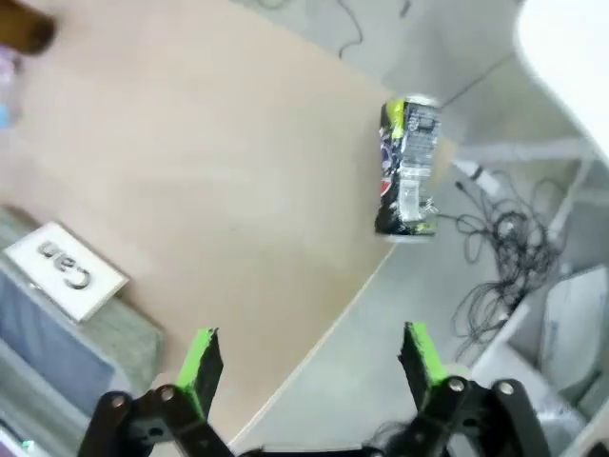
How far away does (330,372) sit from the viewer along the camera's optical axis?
1268mm

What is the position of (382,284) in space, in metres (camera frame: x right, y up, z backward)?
(0.277, -0.173, -1.206)

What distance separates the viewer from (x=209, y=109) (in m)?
0.286

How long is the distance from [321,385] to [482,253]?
815mm

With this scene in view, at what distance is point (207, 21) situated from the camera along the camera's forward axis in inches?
10.70

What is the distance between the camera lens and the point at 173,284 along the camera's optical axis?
12.30 inches

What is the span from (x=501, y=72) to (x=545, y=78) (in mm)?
1042

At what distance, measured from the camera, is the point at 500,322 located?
1.229 m

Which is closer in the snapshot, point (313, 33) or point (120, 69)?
point (120, 69)

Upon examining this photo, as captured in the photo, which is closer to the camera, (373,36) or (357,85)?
(357,85)

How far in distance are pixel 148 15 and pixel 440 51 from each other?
3.708 ft

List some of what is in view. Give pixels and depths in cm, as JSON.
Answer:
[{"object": "table", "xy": [191, 143], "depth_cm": 29.1}, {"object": "Can card", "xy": [67, 271], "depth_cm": 26.6}, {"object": "crushed can", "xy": [408, 170], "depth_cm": 25.0}]

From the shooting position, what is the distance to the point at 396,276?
120.1 cm

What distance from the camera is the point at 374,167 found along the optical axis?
0.966ft

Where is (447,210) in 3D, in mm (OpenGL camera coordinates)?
(513, 91, -1159)

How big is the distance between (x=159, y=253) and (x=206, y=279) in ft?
0.172

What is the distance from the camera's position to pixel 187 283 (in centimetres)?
31.2

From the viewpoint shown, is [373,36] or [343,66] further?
[373,36]
